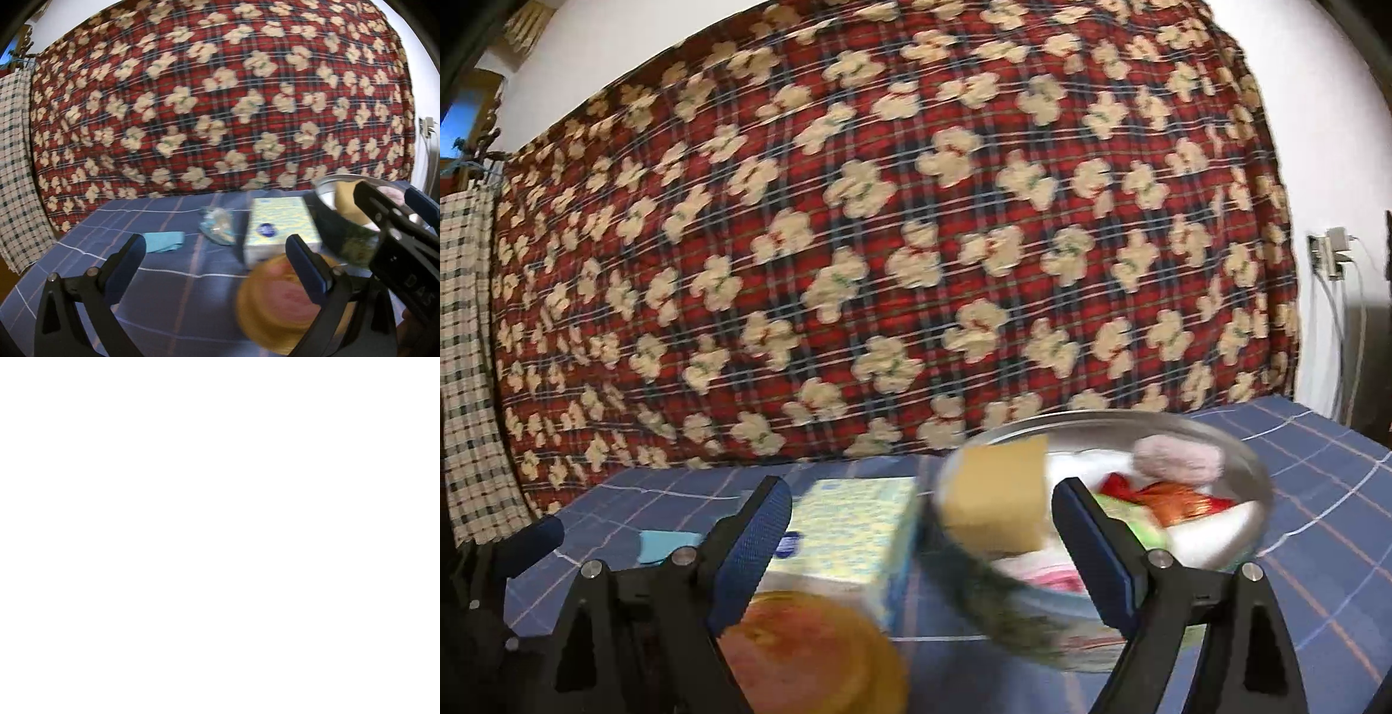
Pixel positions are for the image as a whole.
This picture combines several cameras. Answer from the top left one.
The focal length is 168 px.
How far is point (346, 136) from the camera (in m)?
0.370
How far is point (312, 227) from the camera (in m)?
0.192
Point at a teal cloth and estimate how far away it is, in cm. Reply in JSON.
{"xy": [164, 241], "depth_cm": 26.7}
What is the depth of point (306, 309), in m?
0.093
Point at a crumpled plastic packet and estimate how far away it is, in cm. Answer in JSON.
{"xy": [219, 225], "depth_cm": 27.3}
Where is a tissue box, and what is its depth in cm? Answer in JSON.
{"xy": [280, 228], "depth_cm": 20.1}
